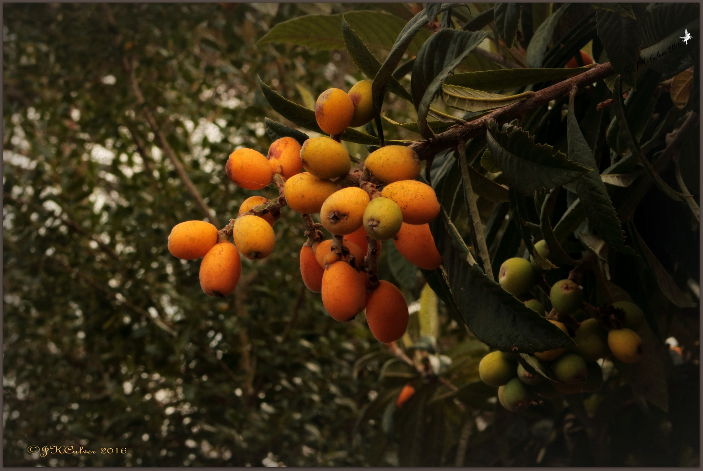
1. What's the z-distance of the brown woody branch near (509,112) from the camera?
About 61.4 cm
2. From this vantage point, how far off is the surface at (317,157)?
About 51.8 cm
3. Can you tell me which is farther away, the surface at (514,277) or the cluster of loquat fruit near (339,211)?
The surface at (514,277)
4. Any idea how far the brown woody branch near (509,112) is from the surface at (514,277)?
About 18.1 cm
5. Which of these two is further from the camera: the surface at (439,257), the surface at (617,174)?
The surface at (617,174)
